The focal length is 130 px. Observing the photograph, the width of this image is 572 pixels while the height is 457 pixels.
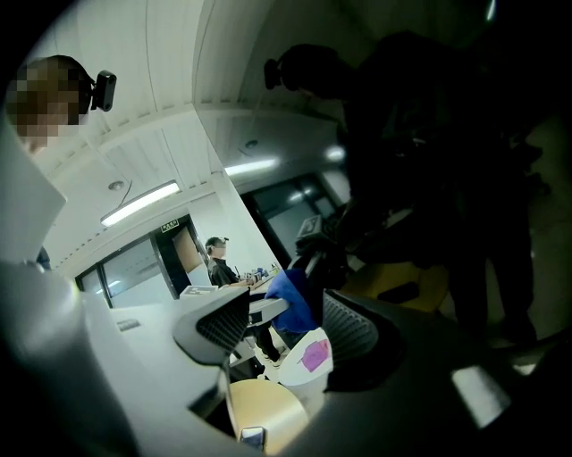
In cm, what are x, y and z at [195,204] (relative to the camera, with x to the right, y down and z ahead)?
(-174.8, -39.9, 227.2)

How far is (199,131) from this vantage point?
54.02 inches

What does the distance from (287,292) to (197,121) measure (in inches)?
80.26

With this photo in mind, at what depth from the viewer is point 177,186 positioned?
1.447m

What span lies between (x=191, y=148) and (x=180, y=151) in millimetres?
167

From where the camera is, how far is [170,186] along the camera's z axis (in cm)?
137.1

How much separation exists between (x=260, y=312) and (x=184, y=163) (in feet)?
7.784

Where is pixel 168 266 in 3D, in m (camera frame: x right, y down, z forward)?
(-2.298, 0.787, 2.067)

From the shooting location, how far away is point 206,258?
2.376m

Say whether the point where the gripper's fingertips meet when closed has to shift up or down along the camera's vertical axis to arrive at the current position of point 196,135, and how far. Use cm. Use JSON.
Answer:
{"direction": "up", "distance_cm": 124.6}

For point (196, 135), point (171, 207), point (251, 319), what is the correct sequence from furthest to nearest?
point (171, 207)
point (196, 135)
point (251, 319)

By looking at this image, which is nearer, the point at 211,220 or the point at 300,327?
the point at 300,327

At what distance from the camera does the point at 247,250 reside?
93.10 inches

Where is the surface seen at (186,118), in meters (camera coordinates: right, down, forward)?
(-1.032, -1.101, 0.970)

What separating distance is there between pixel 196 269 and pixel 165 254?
0.681 m

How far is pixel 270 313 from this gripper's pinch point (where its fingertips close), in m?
0.134

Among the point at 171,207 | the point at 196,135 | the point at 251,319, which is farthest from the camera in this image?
the point at 171,207

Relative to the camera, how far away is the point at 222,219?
7.883 ft

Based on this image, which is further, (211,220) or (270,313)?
(211,220)

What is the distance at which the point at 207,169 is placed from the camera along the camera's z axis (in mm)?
2077

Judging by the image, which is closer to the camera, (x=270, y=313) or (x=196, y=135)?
(x=270, y=313)

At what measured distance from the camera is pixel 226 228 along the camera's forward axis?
2.382 m

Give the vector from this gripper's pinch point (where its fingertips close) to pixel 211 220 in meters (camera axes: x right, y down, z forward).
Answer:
(-1.404, -0.144, 2.217)

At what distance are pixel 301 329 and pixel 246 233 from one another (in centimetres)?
216.2

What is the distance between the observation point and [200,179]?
7.186ft

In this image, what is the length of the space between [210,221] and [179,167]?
1.077 metres
